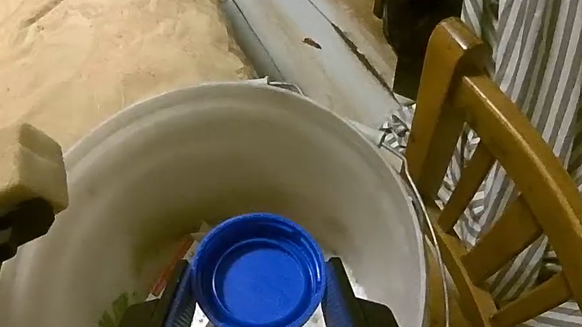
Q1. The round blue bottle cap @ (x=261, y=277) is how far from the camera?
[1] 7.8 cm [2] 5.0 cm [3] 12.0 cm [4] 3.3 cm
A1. 3

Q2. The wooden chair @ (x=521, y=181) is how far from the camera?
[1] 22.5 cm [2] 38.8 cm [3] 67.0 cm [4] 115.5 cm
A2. 1

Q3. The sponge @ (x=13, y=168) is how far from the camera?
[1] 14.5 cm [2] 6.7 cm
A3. 1

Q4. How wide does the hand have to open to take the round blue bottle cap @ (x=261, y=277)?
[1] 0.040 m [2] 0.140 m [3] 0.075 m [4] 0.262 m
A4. 1

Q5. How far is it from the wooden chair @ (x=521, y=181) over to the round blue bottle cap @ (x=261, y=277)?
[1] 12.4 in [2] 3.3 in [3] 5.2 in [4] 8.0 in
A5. 4

